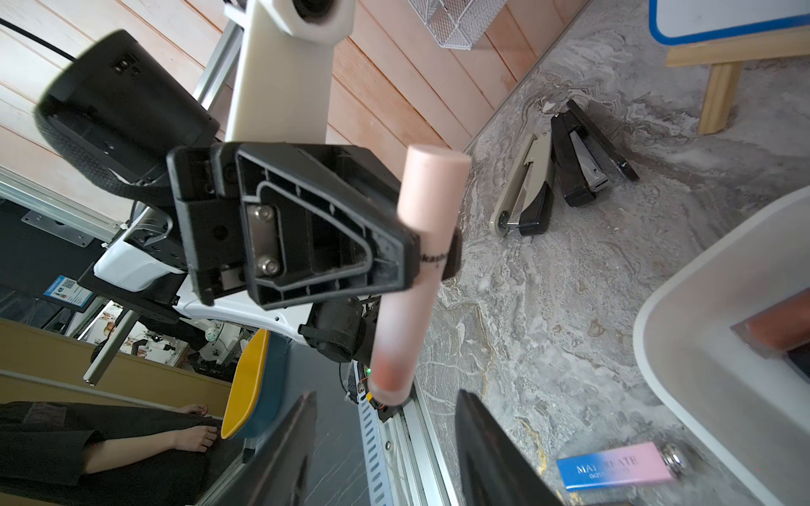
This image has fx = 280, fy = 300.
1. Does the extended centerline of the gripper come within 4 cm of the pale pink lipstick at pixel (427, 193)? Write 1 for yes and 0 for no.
0
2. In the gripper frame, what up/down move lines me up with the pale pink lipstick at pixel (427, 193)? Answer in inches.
It's 2.6 in up in the gripper's frame.
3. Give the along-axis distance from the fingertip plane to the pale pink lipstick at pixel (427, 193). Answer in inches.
The pale pink lipstick at pixel (427, 193): 0.5 in.
